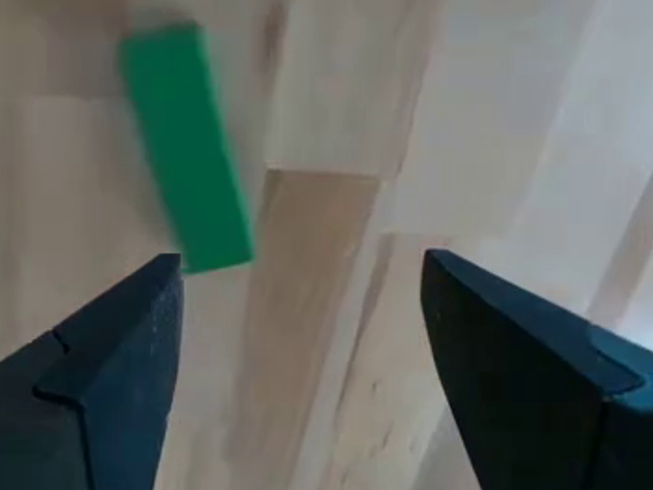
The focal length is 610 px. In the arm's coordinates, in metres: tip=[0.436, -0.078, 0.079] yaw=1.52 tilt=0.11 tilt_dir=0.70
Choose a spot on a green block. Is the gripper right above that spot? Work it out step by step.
Green block: at (162, 53)
Going straight down, the gripper lands at: (267, 116)
Offset right in the picture ≈ -0.029 m
Offset up in the picture ≈ 0.025 m
Picture right, in the arm's axes = (cos(yaw), sin(yaw)) = (cos(1.52), sin(1.52)) = (0.051, 0.999)
Picture up, in the arm's axes = (-sin(yaw), cos(yaw)) = (-0.999, 0.051)
Move = offset right * picture right + offset up * picture up = -0.029 * (0.051, 0.999) + 0.025 * (-0.999, 0.051) = (-0.026, -0.028) m
Target = tip + move = (0.436, -0.078) + (-0.026, -0.028) = (0.410, -0.106) m
Length of the move = sqrt((-0.026)^2 + (-0.028)^2) = 0.038 m
Lined up (within 0.02 m)? 0.038 >= 0.02, so no
